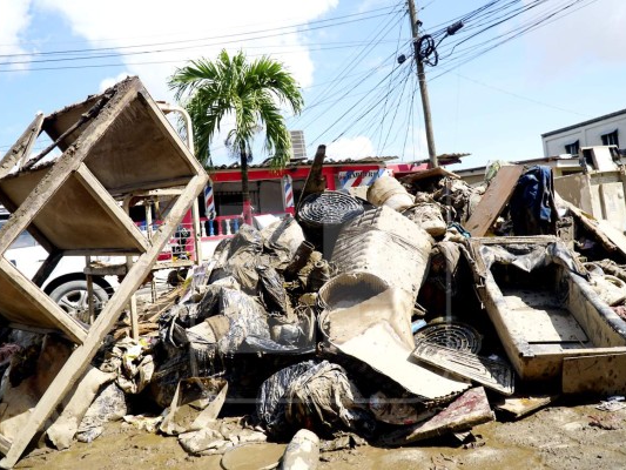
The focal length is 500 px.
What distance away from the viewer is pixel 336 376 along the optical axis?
3.20m

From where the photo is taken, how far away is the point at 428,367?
10.8 ft

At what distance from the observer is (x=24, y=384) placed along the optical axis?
3479mm

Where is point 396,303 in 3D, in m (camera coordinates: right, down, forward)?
(0.65, 0.53, 3.88)

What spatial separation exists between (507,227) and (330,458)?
14.7ft

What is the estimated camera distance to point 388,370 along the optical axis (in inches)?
123

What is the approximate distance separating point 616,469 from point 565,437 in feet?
1.32

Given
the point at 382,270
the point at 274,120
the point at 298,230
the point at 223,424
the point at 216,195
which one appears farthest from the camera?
the point at 216,195

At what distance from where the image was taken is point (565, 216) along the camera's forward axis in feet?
19.8

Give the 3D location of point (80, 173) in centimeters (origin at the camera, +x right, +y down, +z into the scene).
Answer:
(-138, -37, 298)

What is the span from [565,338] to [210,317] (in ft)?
9.18

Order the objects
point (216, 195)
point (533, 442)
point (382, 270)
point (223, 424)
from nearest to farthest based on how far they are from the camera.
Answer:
point (533, 442) < point (223, 424) < point (382, 270) < point (216, 195)

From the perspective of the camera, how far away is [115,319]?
10.7 ft

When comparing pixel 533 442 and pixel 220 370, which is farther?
pixel 220 370

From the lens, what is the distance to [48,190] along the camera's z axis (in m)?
2.85

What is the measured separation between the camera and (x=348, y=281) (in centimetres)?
410

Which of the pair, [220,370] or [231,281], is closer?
[220,370]

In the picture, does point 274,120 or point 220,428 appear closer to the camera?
point 220,428

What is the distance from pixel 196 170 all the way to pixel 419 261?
2.22 meters

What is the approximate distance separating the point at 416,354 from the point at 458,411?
47 cm

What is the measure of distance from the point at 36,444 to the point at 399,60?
34.6 feet

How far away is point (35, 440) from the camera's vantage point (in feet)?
10.7

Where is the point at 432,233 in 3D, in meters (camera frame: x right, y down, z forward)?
(1.25, -0.02, 5.21)
